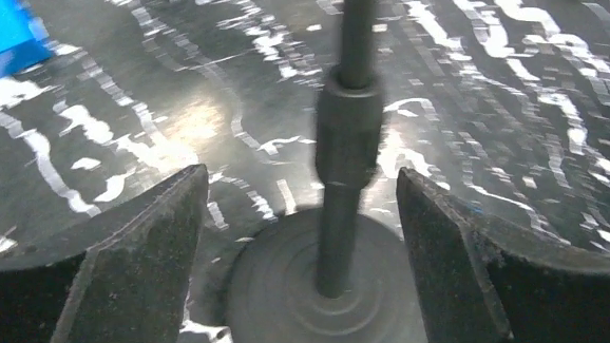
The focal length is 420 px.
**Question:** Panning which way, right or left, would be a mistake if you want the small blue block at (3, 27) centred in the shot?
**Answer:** Right.

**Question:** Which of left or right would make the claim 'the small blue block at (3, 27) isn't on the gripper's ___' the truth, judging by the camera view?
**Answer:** Right.

